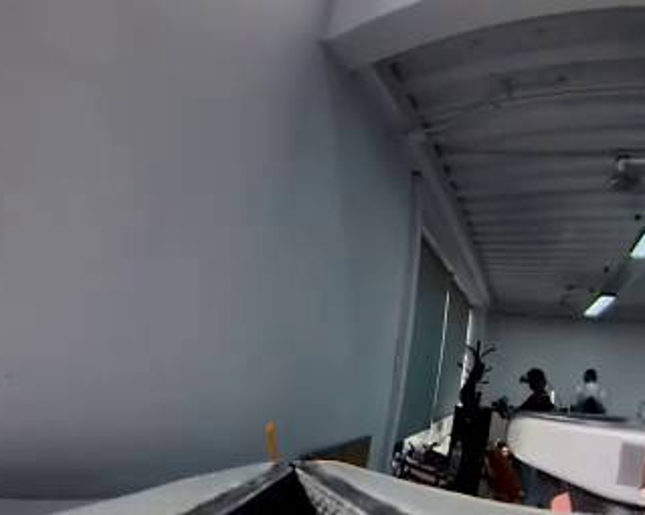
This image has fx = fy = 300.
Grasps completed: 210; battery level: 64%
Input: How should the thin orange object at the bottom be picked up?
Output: Grip it gently around its upright part and lift it slowly straight up.
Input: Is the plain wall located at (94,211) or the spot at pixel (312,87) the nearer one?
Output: The plain wall located at (94,211).
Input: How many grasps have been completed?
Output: 210 grasps
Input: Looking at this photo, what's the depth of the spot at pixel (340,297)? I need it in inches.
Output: 48.3 inches.
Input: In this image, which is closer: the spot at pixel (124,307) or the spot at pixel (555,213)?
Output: The spot at pixel (124,307).
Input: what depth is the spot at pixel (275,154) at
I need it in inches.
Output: 38.5 inches.
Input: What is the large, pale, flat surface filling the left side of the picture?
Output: It is a plain wall.
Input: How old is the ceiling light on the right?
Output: I can't tell its age from a photo.
